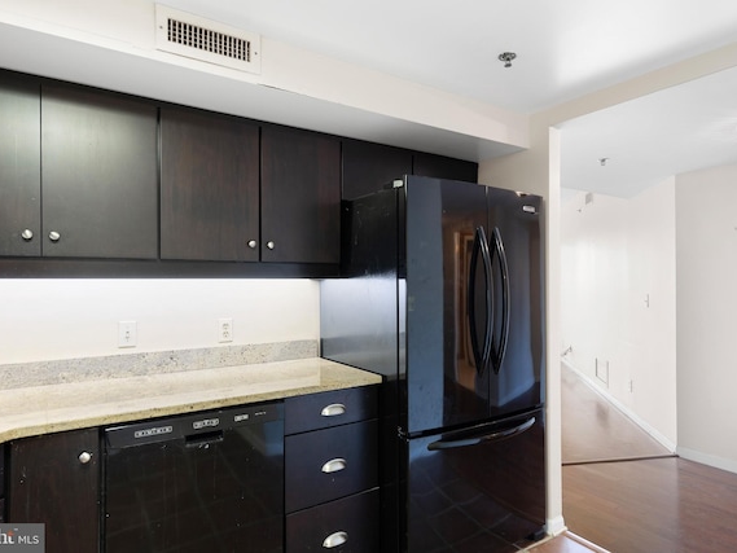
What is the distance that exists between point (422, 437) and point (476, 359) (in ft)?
1.43

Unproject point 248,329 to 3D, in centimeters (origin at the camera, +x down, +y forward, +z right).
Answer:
(28, 243, -63)

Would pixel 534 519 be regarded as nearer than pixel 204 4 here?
No

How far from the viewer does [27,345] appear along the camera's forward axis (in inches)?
75.8

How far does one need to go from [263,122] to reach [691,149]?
276 cm

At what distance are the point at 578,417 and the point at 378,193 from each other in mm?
3792

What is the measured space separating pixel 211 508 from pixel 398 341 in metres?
0.96

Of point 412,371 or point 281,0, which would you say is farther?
point 412,371

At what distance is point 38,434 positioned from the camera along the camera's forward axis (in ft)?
4.64

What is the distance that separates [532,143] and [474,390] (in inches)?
57.3

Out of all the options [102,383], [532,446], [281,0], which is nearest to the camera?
[281,0]

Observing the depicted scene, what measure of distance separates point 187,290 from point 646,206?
13.4 feet

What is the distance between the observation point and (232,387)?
1883 millimetres

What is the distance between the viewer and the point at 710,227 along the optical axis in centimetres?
357

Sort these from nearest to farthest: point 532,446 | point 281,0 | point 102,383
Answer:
point 281,0 < point 102,383 < point 532,446

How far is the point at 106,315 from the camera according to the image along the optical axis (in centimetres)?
208

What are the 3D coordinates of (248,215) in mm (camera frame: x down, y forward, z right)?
(-281, 2147, -555)

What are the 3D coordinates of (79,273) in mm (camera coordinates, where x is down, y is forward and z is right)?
(-10, 1812, -1123)

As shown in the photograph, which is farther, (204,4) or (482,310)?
(482,310)

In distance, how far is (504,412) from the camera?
7.54 ft

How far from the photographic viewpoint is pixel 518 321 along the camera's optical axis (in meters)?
2.36

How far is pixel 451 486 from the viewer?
6.89 ft

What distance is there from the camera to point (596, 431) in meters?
4.31
